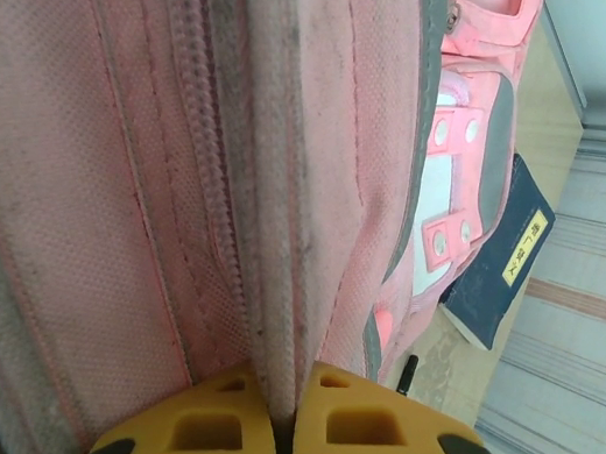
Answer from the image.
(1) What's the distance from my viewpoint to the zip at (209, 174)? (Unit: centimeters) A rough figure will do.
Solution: 7 cm
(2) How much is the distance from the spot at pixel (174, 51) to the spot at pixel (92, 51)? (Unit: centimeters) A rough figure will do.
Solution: 1 cm
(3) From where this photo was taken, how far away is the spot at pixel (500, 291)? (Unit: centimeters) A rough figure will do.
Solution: 52 cm
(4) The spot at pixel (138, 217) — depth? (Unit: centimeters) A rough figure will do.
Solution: 7 cm
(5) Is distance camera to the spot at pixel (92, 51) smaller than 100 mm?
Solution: Yes
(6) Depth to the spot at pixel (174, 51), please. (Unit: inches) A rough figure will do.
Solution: 2 in
